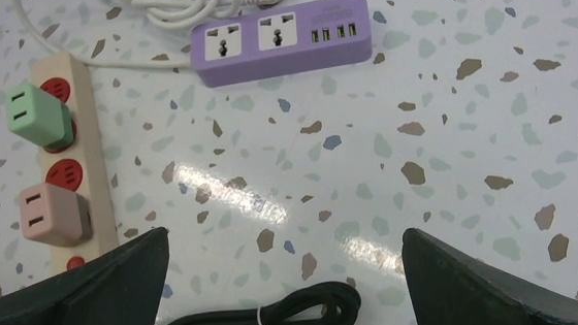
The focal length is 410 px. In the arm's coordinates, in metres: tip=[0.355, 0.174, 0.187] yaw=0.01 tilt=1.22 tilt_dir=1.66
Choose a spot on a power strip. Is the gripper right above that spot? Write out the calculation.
Power strip: at (324, 33)
Spot straight below the gripper: (330, 282)
Error right in the picture ≈ 0.004 m
Error up in the picture ≈ 0.204 m
Picture right, in the arm's axes = (cos(yaw), sin(yaw)) = (cos(0.01), sin(0.01)) = (1.000, 0.010)
Picture up, in the arm's axes = (-sin(yaw), cos(yaw)) = (-0.010, 1.000)
Move = error right × picture right + error up × picture up = 0.004 × (1.000, 0.010) + 0.204 × (-0.010, 1.000) = (0.002, 0.204) m
Goal = tip + move = (0.355, 0.174) + (0.002, 0.204) = (0.357, 0.378) m
Distance to move = √(0.002² + 0.204²) = 0.204 m
Lined up (within 0.02 m)? 0.204 ≥ 0.02, so no
